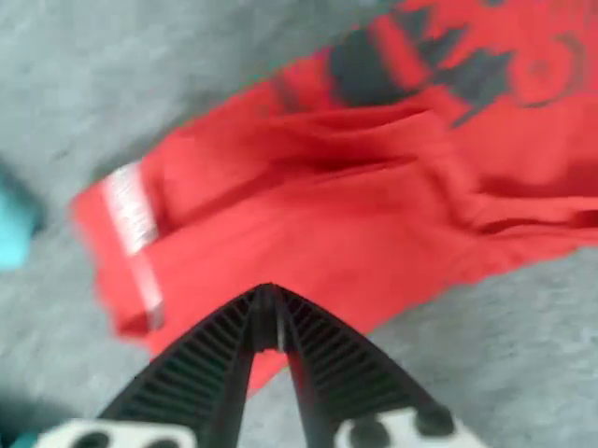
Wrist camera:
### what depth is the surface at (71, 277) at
19.6 cm

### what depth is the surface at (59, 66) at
17.3 cm

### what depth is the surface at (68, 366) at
20.7 cm

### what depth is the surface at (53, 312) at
20.0 cm

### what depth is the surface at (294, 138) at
17.3 cm

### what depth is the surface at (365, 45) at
16.7 cm

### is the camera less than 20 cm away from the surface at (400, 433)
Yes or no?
yes

